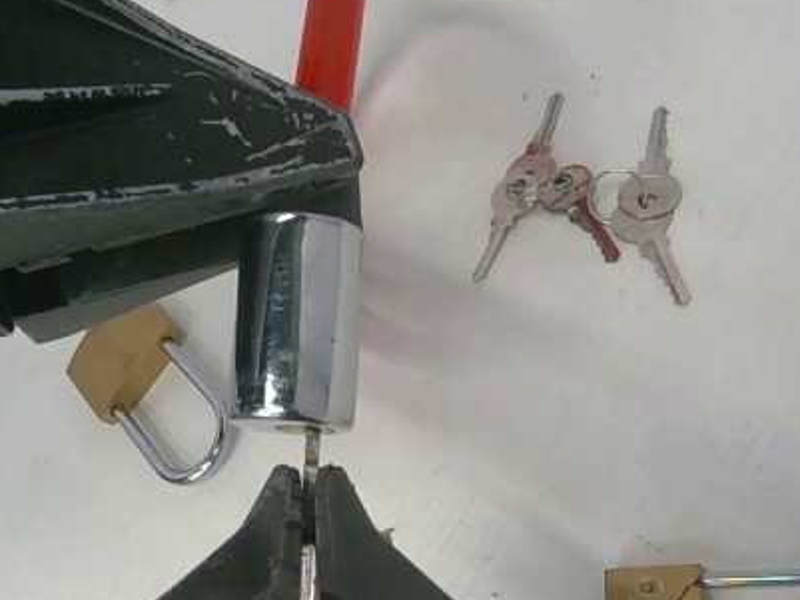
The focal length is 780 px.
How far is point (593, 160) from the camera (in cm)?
28.1
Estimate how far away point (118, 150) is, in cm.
13.9
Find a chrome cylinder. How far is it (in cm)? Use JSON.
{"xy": [300, 264], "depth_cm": 14.7}
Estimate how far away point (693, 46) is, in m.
0.274
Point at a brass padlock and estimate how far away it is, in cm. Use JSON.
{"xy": [122, 355], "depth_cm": 37.0}
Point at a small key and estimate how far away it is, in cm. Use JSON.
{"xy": [565, 190], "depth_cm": 27.8}
